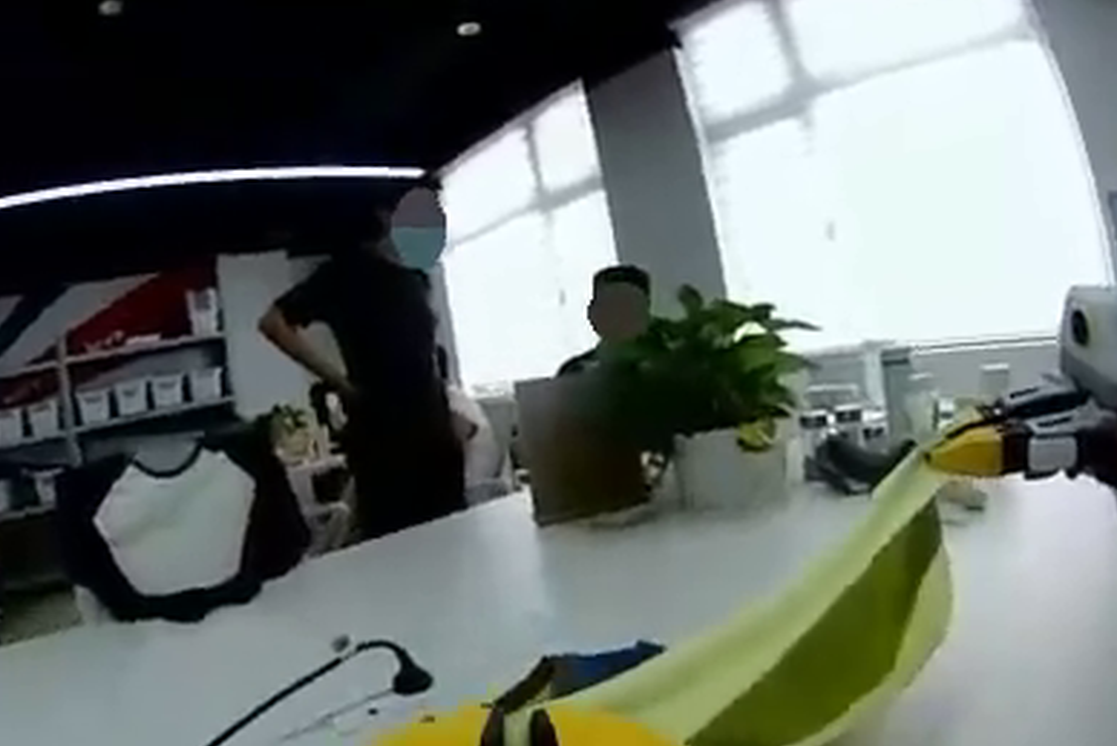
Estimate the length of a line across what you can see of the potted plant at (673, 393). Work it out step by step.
True size ≈ 31.5 cm
Endpoints: (610, 383), (789, 413)
Apparent size = √((789 − 610)² + (413 − 383)²) = 181 px
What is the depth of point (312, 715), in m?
0.49
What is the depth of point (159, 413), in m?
4.16
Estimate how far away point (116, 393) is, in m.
3.94
